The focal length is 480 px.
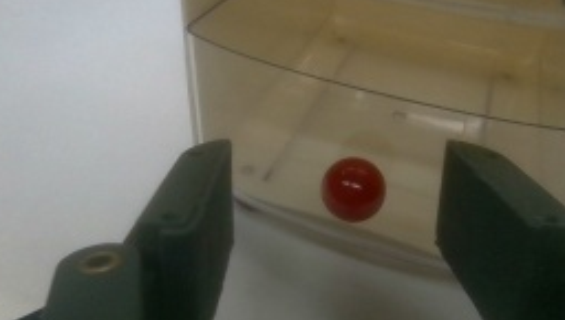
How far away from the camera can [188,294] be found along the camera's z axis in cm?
7.1

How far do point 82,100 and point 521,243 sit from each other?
0.230 metres

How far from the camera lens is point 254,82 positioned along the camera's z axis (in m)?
0.199

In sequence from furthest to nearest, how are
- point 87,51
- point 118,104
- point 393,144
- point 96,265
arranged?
point 87,51 → point 118,104 → point 393,144 → point 96,265

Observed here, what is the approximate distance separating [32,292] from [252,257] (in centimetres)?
7.5

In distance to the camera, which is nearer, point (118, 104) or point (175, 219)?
point (175, 219)

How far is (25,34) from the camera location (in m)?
0.299

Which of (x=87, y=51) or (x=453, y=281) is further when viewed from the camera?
(x=87, y=51)

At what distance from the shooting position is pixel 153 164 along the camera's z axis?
0.214 meters

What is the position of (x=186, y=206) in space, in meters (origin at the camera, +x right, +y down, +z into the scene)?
(-0.015, 0.007, 0.075)

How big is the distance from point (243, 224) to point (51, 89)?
14.0 centimetres

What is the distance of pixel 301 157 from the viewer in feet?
0.629

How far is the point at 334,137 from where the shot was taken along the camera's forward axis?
20.4 cm

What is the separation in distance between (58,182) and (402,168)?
0.143 metres

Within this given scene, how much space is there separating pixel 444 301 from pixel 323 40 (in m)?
0.153

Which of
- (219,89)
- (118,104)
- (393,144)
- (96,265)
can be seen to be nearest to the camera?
(96,265)

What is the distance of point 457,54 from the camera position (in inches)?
10.36

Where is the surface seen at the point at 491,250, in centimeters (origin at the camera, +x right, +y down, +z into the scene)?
(3.4, 1.5, 7.8)

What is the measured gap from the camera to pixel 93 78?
264 millimetres

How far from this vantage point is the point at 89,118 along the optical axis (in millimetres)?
238

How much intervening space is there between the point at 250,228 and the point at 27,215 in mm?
87

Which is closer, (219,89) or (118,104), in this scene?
(219,89)

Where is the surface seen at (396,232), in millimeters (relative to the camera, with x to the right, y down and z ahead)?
(39, 25, 164)
